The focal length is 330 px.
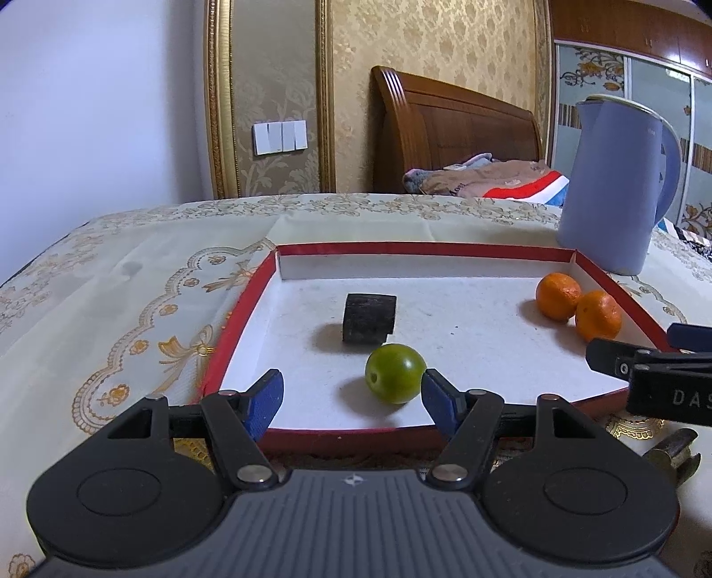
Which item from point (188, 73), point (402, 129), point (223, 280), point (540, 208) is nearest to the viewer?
point (223, 280)

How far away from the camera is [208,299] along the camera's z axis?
28.5 cm

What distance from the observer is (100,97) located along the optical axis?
53.1 cm

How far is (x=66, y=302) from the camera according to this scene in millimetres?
274

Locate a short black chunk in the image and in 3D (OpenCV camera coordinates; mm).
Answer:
(369, 319), at (10, 15, 212)

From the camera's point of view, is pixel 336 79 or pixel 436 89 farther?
pixel 436 89

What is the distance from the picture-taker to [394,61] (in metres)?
1.073

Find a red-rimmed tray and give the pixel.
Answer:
(400, 248)

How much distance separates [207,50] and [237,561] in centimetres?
92.5

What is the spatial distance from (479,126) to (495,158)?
0.234m

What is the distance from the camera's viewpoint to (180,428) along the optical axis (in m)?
0.084

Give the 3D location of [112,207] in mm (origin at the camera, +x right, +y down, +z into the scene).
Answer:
(-618, -228, 674)

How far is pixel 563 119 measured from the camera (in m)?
2.612

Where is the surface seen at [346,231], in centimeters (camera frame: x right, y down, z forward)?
(-0.8, -8.2, 41.7)

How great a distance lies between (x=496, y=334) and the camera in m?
0.238

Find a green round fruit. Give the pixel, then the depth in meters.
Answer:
(394, 373), 0.171 meters

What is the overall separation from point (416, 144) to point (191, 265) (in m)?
1.045

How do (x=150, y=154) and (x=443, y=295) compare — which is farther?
(x=150, y=154)

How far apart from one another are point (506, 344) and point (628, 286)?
241mm

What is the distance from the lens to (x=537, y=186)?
127.4cm
